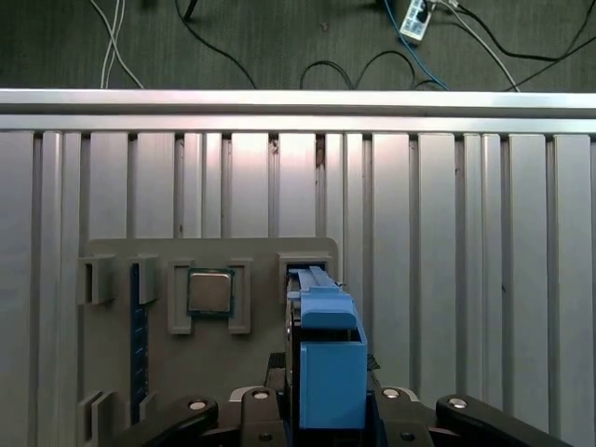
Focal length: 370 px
Q1. Is the small square chip too wide to be grasped by fingers that can open only to 7.5 centimeters? (yes/no)
A1. No

Q2. To move the small square chip at 210,291 onto the spot where the holder plate at 250,355 is, which way and how far in camera left/right, up/down and forward/back? Use cm.
A2. 3.0 centimeters to the right, 5.4 centimeters down and 1.2 centimeters forward

